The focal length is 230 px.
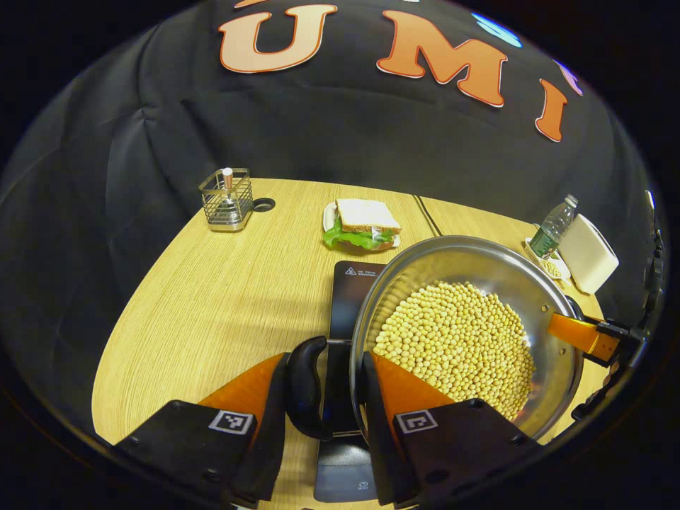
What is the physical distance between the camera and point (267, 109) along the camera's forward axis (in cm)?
43.5

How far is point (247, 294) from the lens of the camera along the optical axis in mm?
309

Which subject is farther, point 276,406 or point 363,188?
point 363,188

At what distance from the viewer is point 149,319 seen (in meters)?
0.24

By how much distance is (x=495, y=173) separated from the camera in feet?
1.72

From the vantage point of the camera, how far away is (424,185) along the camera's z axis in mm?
614

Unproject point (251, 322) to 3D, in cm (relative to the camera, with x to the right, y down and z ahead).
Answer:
(-11.8, 10.4, 27.5)

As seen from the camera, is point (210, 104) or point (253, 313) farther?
point (210, 104)

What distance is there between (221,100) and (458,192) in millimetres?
740

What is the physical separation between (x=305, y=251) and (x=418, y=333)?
0.26m

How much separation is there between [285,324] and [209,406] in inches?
8.73

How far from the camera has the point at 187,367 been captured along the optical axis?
8.08 inches

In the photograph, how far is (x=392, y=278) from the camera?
0.576 ft

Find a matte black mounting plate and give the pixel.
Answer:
(180,443)

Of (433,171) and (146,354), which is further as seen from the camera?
(433,171)

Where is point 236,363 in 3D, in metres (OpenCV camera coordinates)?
(-0.124, 0.153, 0.228)

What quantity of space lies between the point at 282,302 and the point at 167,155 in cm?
55.2

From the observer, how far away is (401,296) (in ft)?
0.68
